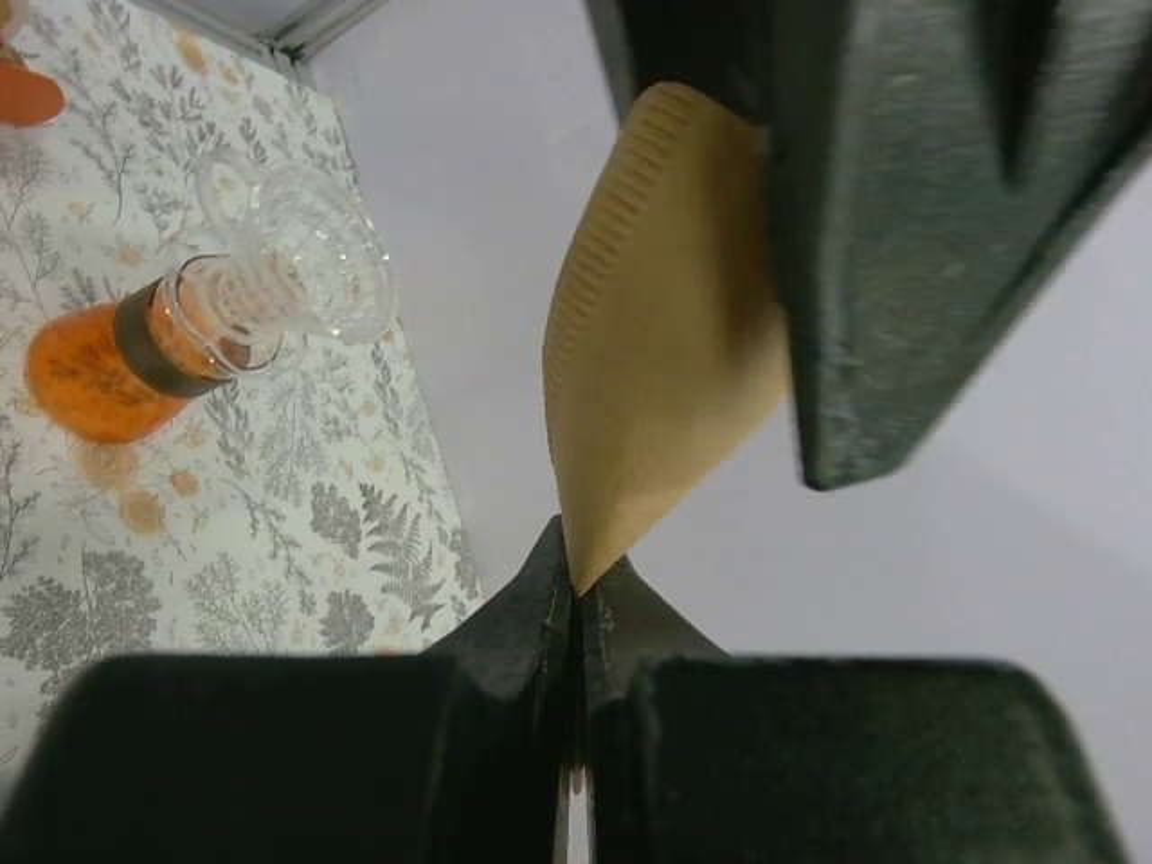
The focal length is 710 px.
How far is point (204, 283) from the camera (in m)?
0.392
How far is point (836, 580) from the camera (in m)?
0.647
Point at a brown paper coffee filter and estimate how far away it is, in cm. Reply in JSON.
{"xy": [666, 341], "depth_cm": 8.9}
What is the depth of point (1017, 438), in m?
0.576
